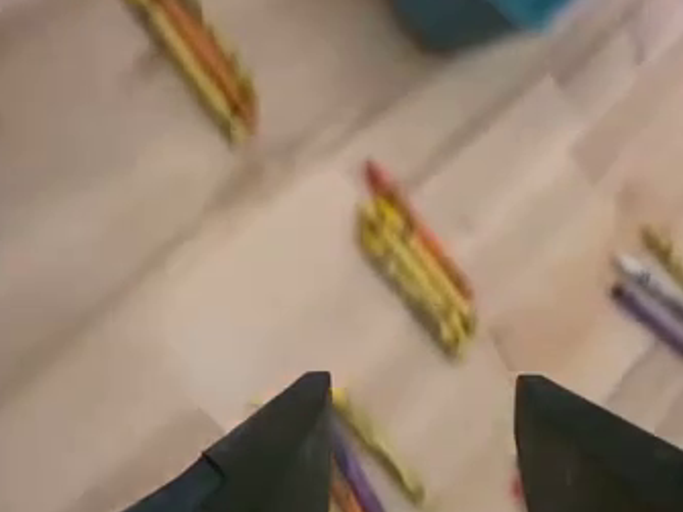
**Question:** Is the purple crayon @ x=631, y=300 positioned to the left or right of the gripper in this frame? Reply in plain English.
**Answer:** Right, judging by the image.

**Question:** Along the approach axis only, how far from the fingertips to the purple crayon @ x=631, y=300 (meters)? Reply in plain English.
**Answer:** Around 0.299 metres to go.

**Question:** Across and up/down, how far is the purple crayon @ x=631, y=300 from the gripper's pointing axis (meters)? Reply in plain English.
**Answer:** It's 0.158 metres to the right and 0.097 metres down in the gripper's frame.

